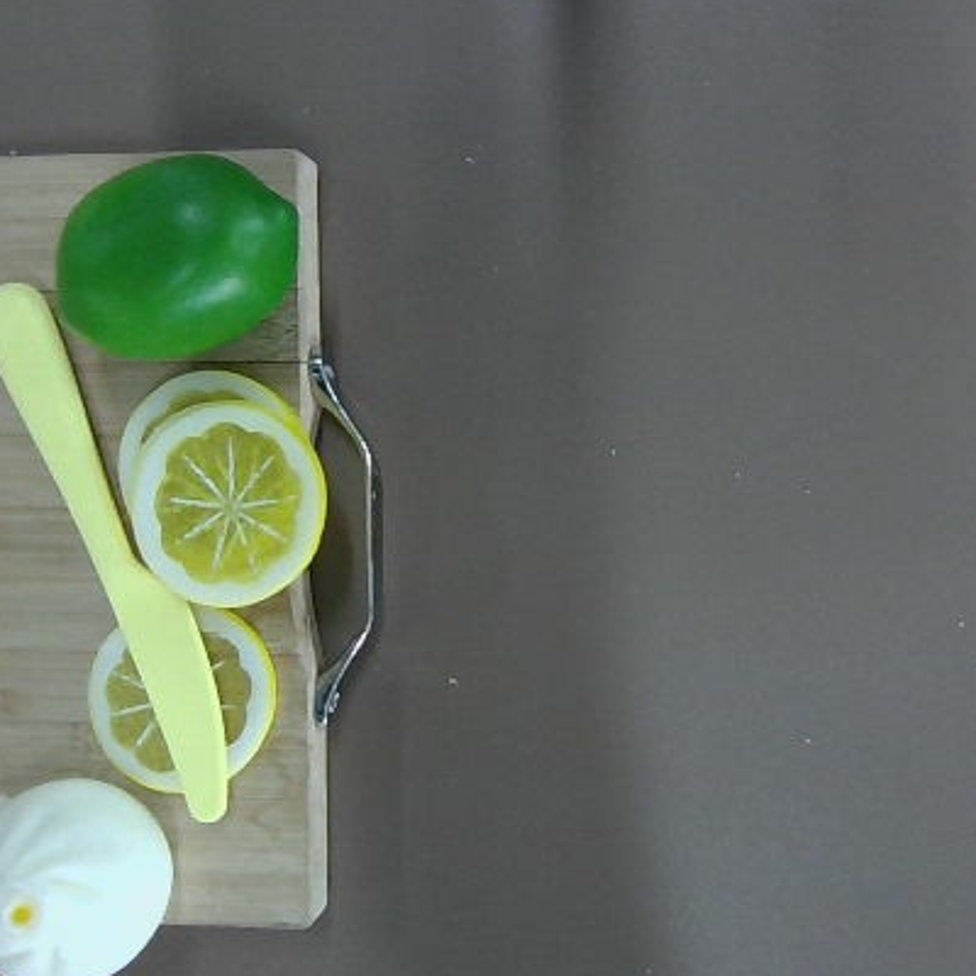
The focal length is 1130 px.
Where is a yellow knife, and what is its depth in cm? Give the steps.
Pixel: (98, 538)
Edge pixels: (6, 287), (226, 792)
Size in pixels = √((226 - 6)² + (792 - 287)²) = 551 px
Physical size ≈ 16.7 cm
Distance = focal length × physical size / size in pixels = 1130 × 16.7 / 551 = 34.2 cm
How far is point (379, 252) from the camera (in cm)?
35.6
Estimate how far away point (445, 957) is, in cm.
35.8
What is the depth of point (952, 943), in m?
0.347
